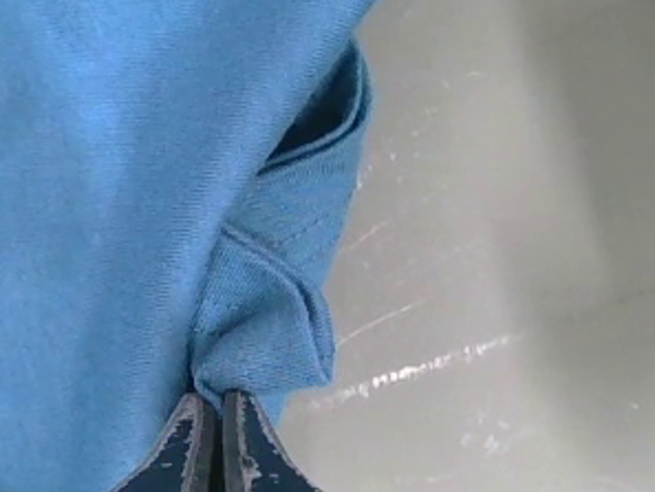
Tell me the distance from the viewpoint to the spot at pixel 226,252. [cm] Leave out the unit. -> 15.6
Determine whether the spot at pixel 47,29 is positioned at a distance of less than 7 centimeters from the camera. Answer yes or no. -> No.
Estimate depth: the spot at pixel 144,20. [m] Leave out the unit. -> 0.151
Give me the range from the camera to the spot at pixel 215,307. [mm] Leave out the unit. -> 158
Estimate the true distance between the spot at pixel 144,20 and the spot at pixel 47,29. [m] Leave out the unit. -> 0.017
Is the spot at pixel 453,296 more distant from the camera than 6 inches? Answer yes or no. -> Yes.
